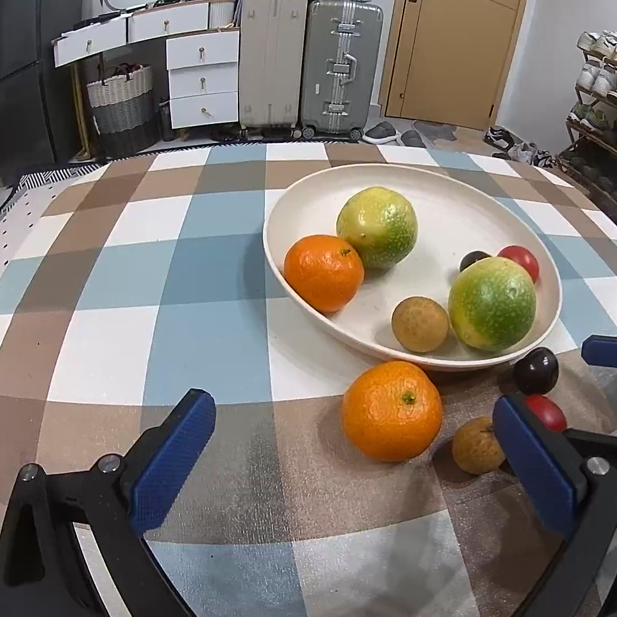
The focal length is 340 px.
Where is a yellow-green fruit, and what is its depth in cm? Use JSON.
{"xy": [376, 221], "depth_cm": 17.2}
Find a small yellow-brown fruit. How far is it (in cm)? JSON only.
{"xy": [476, 449], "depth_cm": 11.6}
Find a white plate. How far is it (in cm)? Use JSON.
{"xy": [458, 219], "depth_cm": 26.6}
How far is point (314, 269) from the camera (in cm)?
15.5
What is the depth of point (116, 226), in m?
0.216
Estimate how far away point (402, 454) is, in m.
0.114
